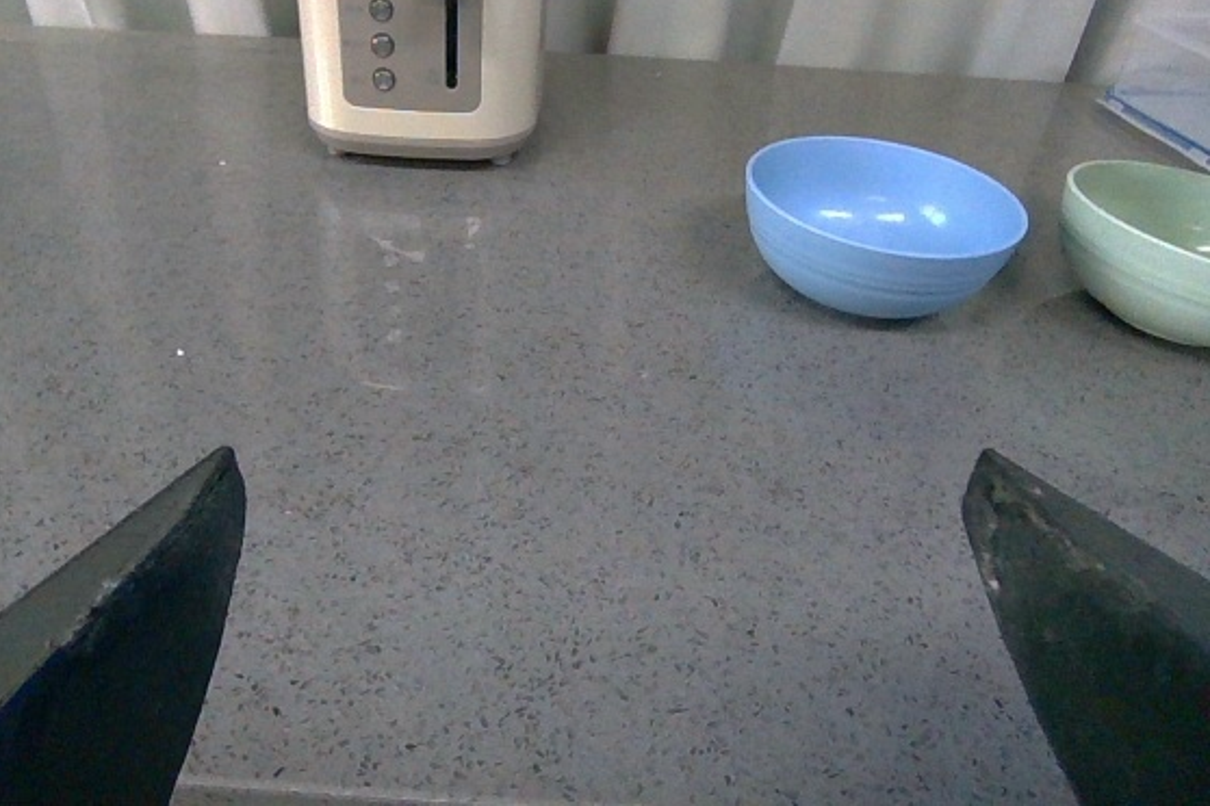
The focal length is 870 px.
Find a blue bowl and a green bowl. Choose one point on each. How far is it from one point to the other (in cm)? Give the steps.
Blue bowl: pixel (885, 230), depth ≈ 47.3 cm
Green bowl: pixel (1163, 211), depth ≈ 47.0 cm
Difference across the image ≈ 15.3 cm
Depth difference = 47.3 − 47.0 = 0.3 cm
Straight-line distance = √(difference across the image² + depth difference²) = √(15.3² + 0.3²) = 15.3 cm
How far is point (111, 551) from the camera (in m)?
0.08
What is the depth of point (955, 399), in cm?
37.6
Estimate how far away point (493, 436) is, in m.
0.35
